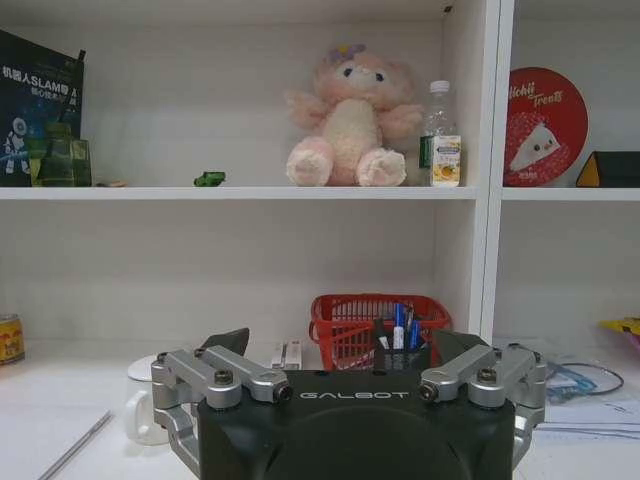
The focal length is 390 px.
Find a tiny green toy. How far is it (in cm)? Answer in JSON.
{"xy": [209, 179], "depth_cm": 72.8}
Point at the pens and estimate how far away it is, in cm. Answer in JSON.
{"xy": [400, 325], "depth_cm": 65.2}
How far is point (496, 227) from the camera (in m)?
0.598
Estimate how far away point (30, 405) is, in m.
0.632
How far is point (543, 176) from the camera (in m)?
0.744
